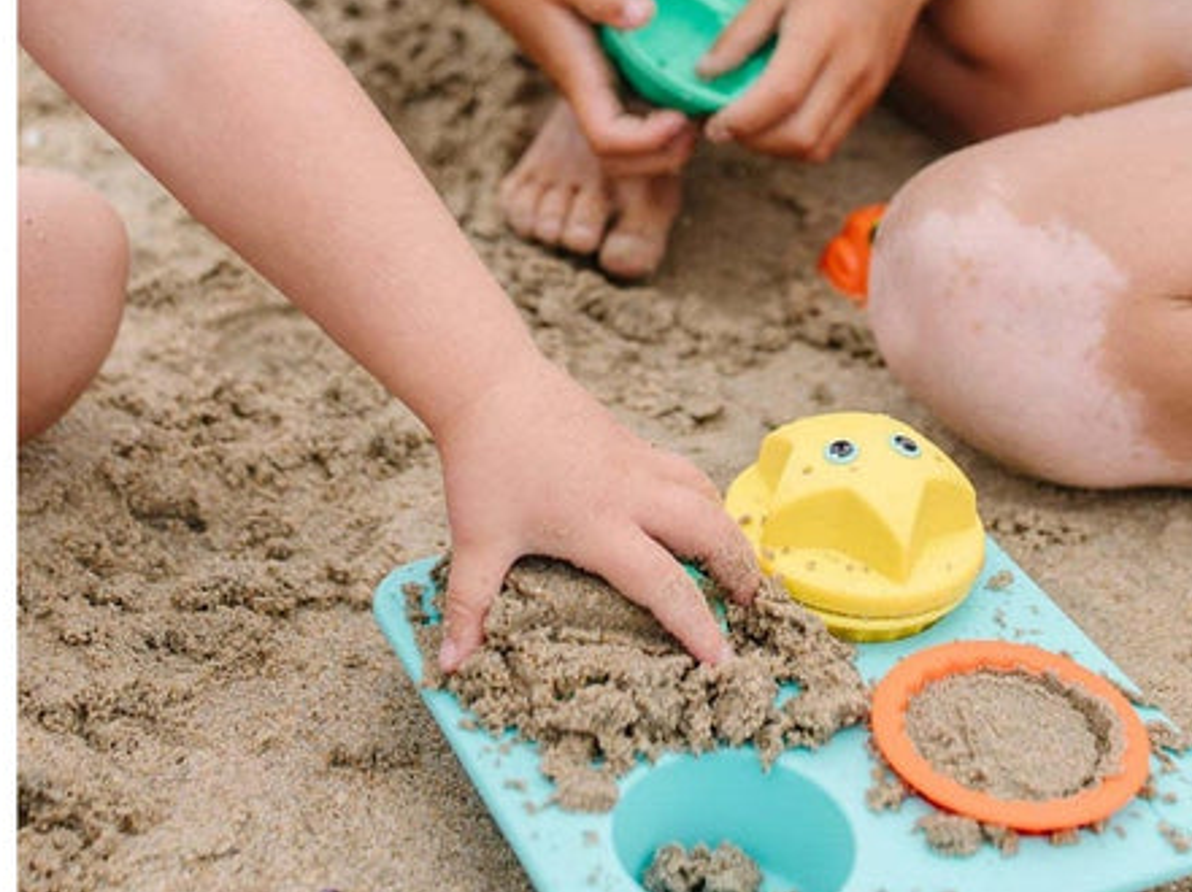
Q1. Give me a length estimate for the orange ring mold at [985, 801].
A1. about 0.078 meters

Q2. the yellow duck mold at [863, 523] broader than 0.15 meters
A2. no

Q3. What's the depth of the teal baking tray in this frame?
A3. about 0.729 meters

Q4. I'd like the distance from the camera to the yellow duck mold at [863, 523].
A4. about 0.769 meters

